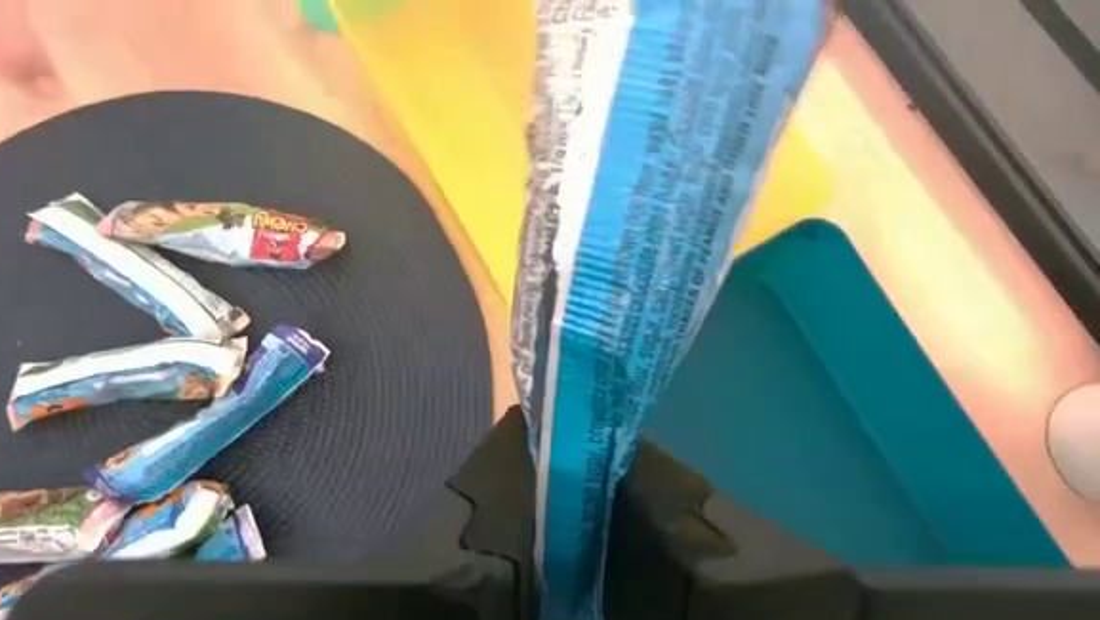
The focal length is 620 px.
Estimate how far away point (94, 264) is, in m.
0.35
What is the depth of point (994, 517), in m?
0.32
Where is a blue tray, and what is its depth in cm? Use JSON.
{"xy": [809, 413], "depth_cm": 37.0}
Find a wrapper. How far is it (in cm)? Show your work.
Pixel: (174, 369)
Edge pixels: (11, 397), (242, 359)
Size in the image = sqrt((242 - 11)**2 + (397 - 359)**2) = 234 px
True size ~ 12.7 cm
Distance from the camera = focal length * true size / size in the image = 620 * 12.7 / 234 = 33.6 cm
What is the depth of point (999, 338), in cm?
38.7
